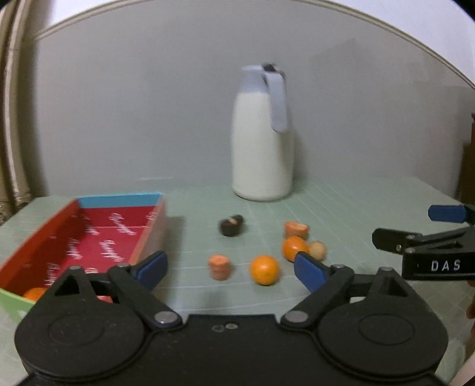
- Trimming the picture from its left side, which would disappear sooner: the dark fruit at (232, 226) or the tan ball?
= the dark fruit
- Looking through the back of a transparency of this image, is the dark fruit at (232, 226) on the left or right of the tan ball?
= right
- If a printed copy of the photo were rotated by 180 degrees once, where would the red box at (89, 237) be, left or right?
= right
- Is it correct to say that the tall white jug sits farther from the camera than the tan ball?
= yes
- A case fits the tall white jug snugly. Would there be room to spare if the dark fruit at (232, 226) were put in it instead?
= yes
